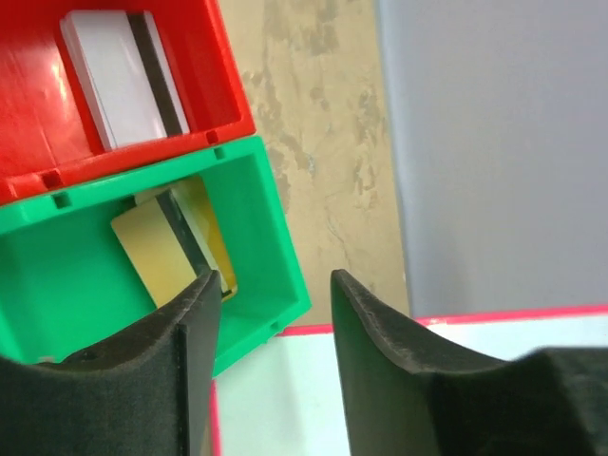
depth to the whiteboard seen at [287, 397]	11.2 inches
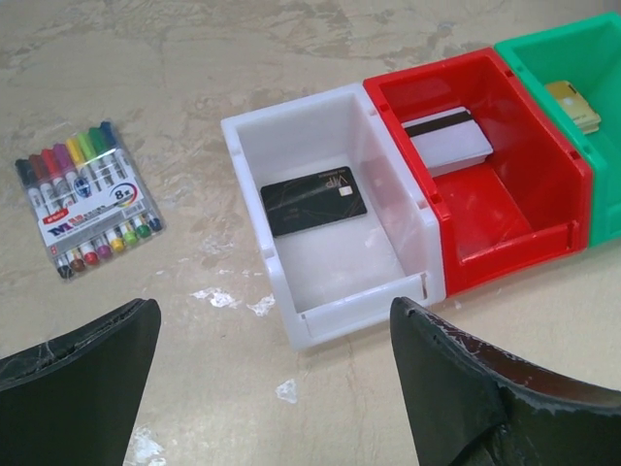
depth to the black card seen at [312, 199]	14.9 inches
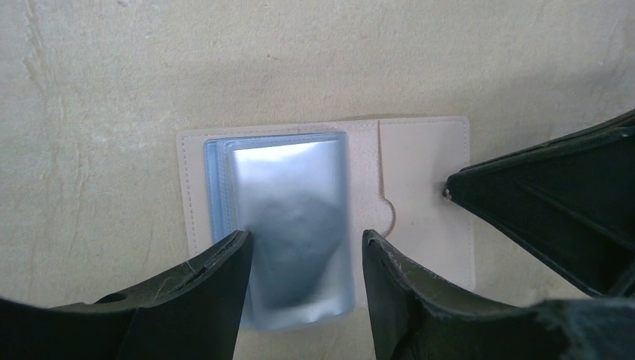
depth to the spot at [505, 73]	7.5 inches
